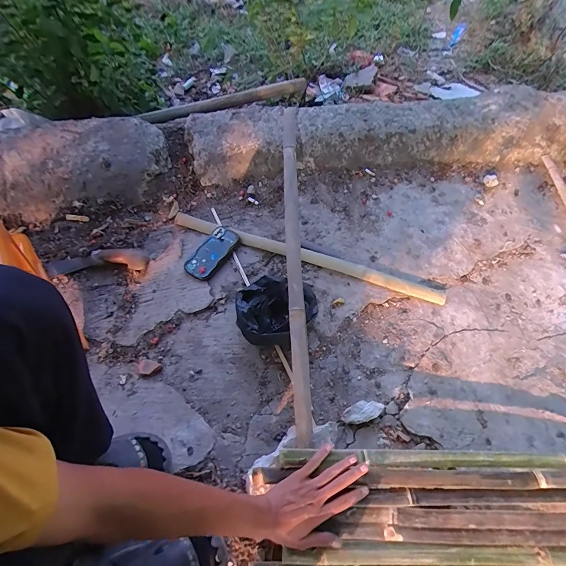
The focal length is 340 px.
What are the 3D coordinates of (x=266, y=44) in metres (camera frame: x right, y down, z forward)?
(-0.106, -1.519, 2.155)

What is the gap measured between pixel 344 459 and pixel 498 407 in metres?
0.385

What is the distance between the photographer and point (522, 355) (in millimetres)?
806

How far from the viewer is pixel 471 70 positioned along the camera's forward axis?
218.5cm

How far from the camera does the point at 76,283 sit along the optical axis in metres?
0.918

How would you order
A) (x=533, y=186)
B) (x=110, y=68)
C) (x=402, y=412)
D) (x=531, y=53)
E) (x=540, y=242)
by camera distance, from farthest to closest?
(x=531, y=53) → (x=110, y=68) → (x=533, y=186) → (x=540, y=242) → (x=402, y=412)

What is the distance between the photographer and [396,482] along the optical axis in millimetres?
605

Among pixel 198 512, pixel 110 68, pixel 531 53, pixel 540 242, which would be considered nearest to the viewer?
pixel 198 512

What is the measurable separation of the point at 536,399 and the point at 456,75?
2.208 metres

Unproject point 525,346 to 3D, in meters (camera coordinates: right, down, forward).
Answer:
(0.587, 0.154, 0.819)

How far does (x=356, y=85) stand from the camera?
6.254 ft

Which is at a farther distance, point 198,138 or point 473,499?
point 198,138

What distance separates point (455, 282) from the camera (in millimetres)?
905

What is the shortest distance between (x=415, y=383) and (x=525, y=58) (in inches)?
89.77

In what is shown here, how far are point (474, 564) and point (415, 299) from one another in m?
0.531

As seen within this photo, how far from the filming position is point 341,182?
3.536ft

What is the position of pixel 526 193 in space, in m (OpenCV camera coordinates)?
(0.766, -0.283, 1.065)

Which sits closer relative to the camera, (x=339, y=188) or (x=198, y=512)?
(x=198, y=512)

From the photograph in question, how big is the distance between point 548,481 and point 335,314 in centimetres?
51.5

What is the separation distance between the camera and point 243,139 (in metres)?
1.065

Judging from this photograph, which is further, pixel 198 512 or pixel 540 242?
pixel 540 242

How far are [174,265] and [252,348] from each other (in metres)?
0.327

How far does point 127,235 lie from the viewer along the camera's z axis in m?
0.982
